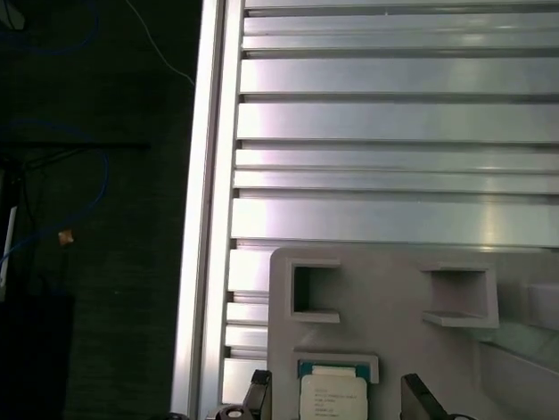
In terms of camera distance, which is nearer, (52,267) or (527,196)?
(527,196)

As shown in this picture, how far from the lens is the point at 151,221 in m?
1.081

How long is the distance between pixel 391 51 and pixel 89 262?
1071 mm

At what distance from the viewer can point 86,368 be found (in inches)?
39.69

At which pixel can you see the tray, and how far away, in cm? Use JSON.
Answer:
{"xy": [386, 291], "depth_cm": 24.7}

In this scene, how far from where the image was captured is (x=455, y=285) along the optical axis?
24.2 cm

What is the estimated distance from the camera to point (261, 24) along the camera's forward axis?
0.297 m

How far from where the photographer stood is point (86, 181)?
3.666 feet

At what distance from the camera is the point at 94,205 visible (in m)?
1.100

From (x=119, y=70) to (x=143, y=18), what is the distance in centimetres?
21.4

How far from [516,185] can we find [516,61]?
0.328 feet

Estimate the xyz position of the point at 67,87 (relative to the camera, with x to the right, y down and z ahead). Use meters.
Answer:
(-0.730, -0.420, 1.205)

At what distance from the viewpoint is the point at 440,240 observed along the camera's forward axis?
25.6cm

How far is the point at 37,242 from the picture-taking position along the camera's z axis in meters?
1.081

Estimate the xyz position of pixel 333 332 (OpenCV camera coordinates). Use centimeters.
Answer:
(3.8, 8.5, 24.5)

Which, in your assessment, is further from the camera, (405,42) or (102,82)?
(102,82)

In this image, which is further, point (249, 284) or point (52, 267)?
point (52, 267)

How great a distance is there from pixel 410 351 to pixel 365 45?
0.775 feet
